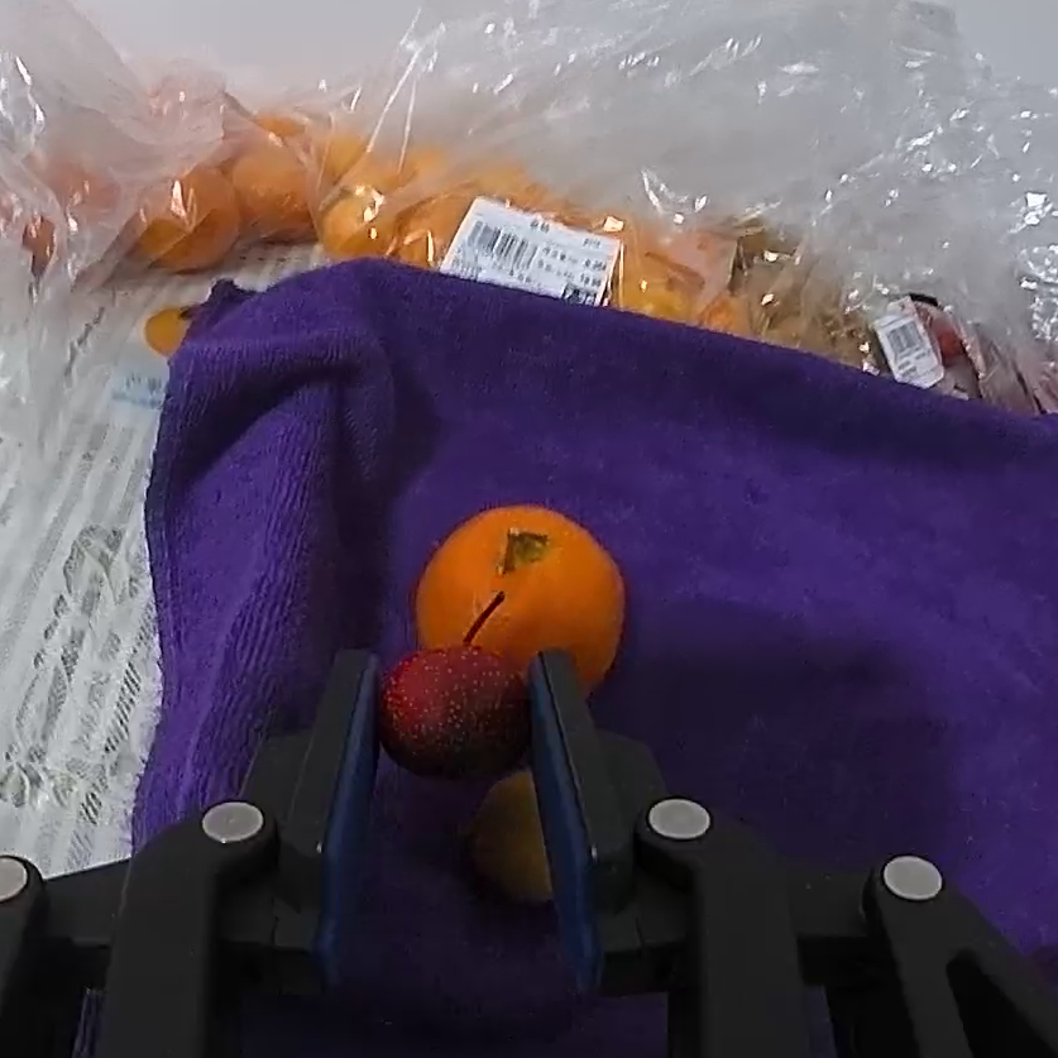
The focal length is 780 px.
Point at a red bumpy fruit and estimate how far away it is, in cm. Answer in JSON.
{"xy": [455, 713], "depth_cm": 11.1}
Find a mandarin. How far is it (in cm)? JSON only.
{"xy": [521, 593], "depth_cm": 14.3}
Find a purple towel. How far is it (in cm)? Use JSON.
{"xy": [780, 484], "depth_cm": 23.7}
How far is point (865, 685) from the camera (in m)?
0.180
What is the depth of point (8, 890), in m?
0.063
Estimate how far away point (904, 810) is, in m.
0.155
